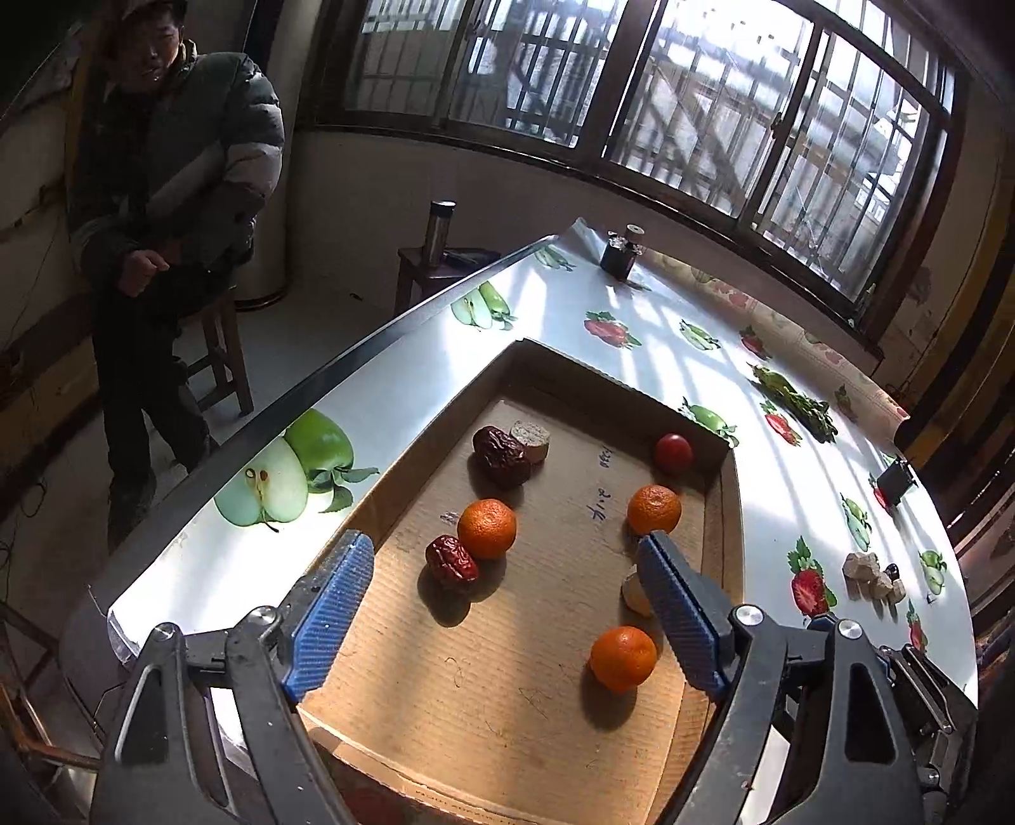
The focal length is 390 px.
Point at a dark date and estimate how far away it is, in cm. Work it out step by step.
Location: (502, 454)
Edges: (487, 426), (517, 485)
Size in pixels = sqrt((517 - 487)^2 + (485 - 426)^2) = 66 px
True size ≈ 4.1 cm
Depth = focal length * true size / size in pixels = 390 * 4.1 / 66 = 24.2 cm
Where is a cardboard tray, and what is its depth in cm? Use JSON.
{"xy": [470, 706], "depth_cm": 14.5}
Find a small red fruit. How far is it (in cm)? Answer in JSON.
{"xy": [674, 456], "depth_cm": 28.1}
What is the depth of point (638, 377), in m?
0.392
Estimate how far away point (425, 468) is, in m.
0.225
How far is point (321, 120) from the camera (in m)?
1.269
